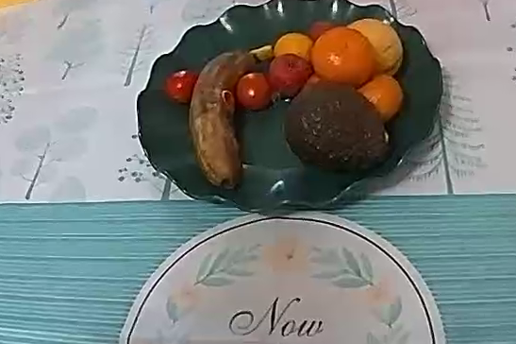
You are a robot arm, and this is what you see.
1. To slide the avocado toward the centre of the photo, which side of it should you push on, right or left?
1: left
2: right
2: right
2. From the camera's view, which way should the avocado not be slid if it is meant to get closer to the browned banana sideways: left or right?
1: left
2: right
2: right
